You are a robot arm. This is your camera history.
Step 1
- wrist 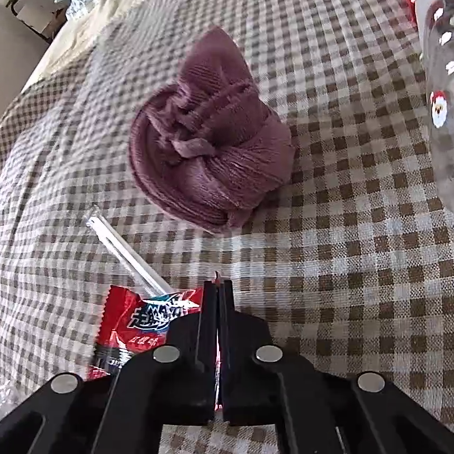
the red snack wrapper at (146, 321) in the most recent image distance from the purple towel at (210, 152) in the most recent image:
82 millimetres
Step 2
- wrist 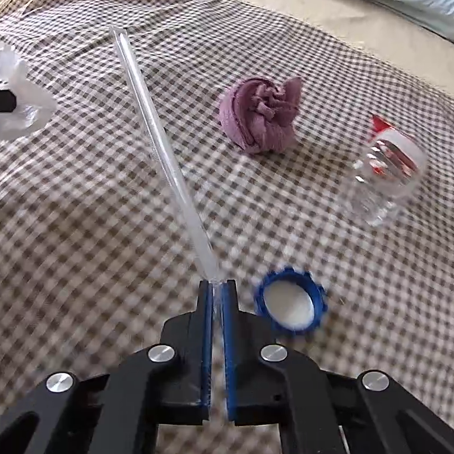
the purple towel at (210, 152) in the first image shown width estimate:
69 millimetres
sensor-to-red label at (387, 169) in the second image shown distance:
252 millimetres
